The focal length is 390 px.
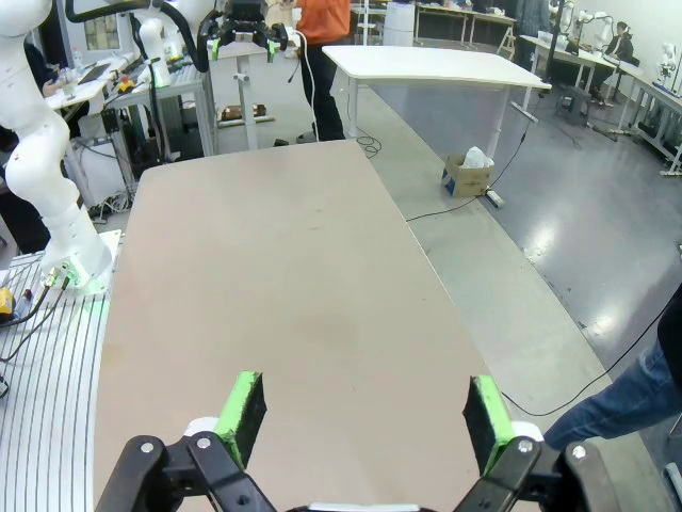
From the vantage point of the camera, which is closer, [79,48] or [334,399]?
[334,399]

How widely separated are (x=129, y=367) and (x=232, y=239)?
0.33 m

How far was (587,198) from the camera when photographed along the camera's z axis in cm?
267.4

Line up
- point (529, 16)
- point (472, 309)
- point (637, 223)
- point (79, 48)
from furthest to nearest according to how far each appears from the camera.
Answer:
1. point (529, 16)
2. point (637, 223)
3. point (79, 48)
4. point (472, 309)

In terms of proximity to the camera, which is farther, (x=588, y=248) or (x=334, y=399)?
(x=588, y=248)

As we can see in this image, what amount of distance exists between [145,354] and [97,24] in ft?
9.69

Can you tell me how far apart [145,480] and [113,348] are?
59.0 centimetres

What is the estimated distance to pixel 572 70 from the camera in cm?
433.0

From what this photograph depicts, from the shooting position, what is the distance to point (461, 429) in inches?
19.05

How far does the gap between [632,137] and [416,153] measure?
3.67 metres

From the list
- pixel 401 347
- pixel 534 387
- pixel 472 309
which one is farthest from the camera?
pixel 472 309

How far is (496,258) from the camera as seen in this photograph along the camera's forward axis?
2.10 metres

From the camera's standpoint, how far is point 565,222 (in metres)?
2.42

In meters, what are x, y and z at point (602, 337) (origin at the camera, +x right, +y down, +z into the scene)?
(1.417, 0.372, 1.710)

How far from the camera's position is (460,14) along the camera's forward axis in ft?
16.88

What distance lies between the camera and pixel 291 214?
811 mm

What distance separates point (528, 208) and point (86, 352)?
2.69 m

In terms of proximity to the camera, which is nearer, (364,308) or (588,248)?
(364,308)

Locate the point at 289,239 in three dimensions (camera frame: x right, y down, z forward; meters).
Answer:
(-0.101, -0.058, 0.752)

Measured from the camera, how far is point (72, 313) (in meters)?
0.77

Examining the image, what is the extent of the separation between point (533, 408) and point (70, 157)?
2.98 metres

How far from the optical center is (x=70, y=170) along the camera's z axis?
206.4 centimetres

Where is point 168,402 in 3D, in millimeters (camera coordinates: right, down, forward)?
(-250, 195, 498)
